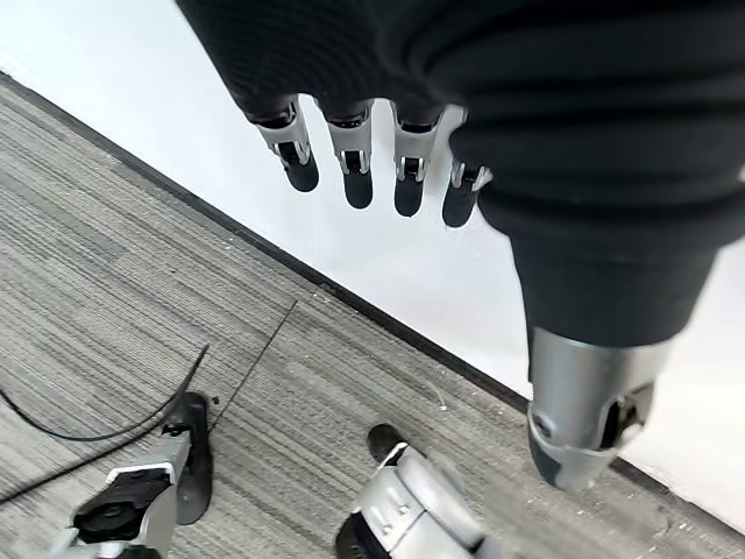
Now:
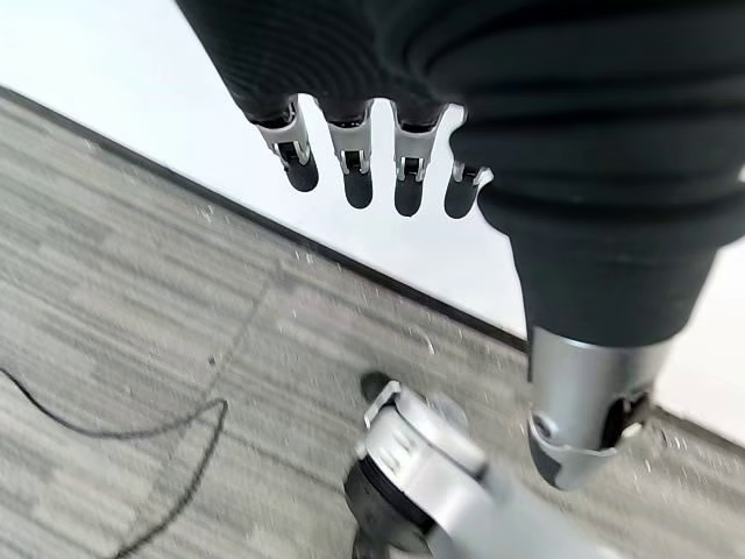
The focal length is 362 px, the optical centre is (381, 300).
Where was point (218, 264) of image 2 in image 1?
[232, 298]
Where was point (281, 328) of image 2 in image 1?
[290, 371]
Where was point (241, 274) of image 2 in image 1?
[255, 310]
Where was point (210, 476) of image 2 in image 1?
[201, 526]
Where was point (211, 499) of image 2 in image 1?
[200, 550]
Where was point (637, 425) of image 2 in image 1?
on the gripper
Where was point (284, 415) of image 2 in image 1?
[286, 464]
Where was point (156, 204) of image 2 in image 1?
[175, 228]
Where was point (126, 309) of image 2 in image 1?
[131, 335]
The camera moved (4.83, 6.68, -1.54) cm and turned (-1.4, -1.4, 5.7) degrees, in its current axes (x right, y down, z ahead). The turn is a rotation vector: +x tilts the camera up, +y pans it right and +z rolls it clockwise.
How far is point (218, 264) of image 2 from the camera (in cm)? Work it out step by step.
In image 1: (232, 298)
Lens distortion: small
Corrected for the turn = (232, 298) rotated by (1.4, 1.4, -5.7) degrees = (242, 303)
Parallax in y = 303 - 264 = 39 px
Pixels from centre = 303 - 300 = 3 px
Depth = (focal length · move down - pixels from centre · move ahead) / parallax = (362 · 6.68 - 3 · (-1.54)) / 39 = (2418.16 - (-4.62)) / 39 = 2422.78 / 39 = 62.1 cm
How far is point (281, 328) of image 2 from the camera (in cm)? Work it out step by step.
In image 1: (290, 371)
Lens distortion: small
Corrected for the turn = (290, 371) rotated by (1.4, 1.4, -5.7) degrees = (307, 370)
Parallax in y = 370 - 328 = 42 px
Pixels from centre = 370 - 300 = 70 px
Depth = (focal length · move down - pixels from centre · move ahead) / parallax = (362 · 6.68 - 70 · (-1.54)) / 42 = (2418.16 - (-107.8)) / 42 = 2525.96 / 42 = 60.1 cm
